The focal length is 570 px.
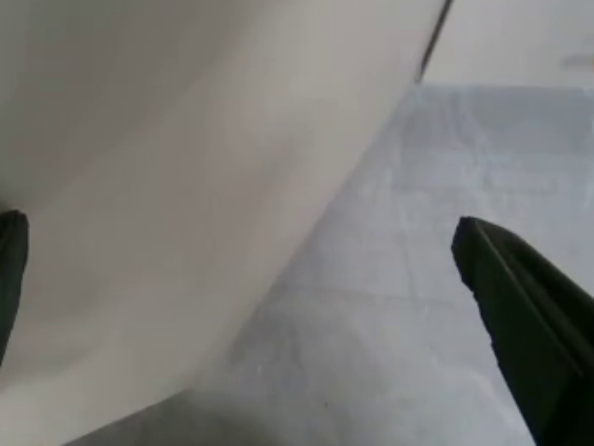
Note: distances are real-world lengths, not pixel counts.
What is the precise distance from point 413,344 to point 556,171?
26.6cm

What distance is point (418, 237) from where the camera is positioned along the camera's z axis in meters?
0.730

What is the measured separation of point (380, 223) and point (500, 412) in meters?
0.255

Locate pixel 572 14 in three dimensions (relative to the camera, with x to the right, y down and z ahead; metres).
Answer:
(0.209, -0.160, 0.484)

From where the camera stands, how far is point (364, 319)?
71.3 cm

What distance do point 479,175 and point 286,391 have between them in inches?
13.94

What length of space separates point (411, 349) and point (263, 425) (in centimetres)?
20.1

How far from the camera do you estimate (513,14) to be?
1.594 feet

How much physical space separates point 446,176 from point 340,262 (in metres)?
0.167

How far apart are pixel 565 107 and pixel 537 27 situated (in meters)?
0.280

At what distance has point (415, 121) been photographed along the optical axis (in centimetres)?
76.0

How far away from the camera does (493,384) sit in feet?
2.268

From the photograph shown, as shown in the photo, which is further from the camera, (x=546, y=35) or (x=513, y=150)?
(x=513, y=150)

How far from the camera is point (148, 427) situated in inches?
27.46

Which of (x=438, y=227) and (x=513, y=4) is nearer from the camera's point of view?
(x=513, y=4)

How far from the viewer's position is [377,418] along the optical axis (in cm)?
68.5

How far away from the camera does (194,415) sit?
69.8cm

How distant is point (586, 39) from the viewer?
0.517 metres

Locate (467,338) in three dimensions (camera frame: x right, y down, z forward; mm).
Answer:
(195, 137, 700)

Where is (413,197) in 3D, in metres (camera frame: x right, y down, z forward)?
(0.140, -0.030, 0.741)
